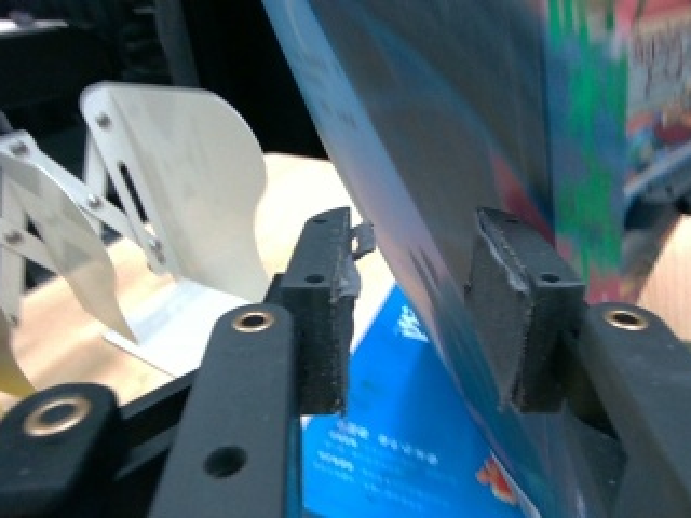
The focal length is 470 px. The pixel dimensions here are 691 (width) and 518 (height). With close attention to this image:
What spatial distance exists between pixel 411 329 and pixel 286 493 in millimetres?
258

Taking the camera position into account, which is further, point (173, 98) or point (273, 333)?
point (173, 98)

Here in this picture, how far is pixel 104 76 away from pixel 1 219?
1.239 meters

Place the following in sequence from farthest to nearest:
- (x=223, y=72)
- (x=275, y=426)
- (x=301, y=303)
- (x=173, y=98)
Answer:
(x=223, y=72) > (x=173, y=98) > (x=301, y=303) > (x=275, y=426)

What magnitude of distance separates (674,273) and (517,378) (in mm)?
375

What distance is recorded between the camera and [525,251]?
0.279 ft

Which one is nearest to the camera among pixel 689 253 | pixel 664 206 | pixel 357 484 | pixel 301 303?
pixel 301 303

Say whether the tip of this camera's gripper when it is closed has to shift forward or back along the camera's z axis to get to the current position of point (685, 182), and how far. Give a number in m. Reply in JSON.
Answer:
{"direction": "forward", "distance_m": 0.065}

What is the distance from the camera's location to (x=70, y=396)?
0.063 m

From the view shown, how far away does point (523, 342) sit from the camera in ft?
0.255

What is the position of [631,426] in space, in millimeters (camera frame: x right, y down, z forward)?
(35, 21, 55)

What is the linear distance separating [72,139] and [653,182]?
167.0 centimetres

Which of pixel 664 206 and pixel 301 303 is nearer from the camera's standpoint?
pixel 301 303

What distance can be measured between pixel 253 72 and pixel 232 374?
148.5 cm

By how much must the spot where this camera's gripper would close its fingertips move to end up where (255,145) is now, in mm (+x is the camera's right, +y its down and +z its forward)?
(-72, -71, 178)

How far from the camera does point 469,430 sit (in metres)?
0.237

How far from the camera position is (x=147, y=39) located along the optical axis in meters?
1.729

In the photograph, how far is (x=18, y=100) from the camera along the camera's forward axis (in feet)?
4.025

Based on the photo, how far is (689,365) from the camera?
0.197ft

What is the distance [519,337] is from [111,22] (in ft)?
6.732

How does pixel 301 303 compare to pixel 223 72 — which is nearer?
pixel 301 303

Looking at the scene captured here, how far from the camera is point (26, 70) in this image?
3.978 feet

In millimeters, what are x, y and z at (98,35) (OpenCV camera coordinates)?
(-663, -603, 1312)

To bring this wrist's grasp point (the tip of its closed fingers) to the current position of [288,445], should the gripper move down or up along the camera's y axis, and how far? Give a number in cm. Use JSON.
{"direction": "down", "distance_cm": 1.9}

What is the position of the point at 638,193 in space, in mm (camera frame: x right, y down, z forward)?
(114, -26, 173)

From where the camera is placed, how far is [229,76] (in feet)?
4.634

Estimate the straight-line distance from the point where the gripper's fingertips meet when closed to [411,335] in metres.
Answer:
0.192
